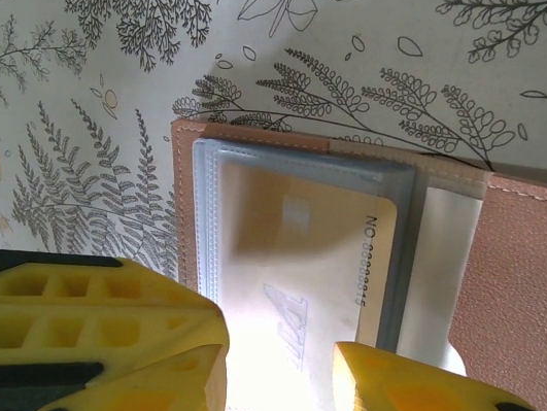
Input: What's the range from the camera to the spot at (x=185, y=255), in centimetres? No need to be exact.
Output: ~16 cm
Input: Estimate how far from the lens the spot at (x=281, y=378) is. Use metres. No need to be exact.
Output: ~0.13 m
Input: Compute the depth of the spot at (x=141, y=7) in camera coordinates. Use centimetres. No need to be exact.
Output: ~14 cm
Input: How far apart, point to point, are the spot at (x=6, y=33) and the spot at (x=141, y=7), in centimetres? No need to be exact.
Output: ~10 cm
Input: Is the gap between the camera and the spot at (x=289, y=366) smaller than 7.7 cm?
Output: No
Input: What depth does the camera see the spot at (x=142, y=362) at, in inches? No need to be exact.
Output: ~3 in
